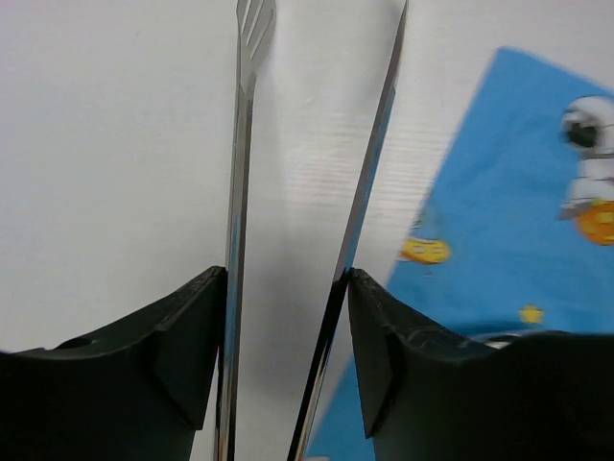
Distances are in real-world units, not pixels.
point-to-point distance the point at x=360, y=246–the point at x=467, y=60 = 12.7 cm
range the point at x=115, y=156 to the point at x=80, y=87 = 5.2 cm
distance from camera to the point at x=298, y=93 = 23.2 cm
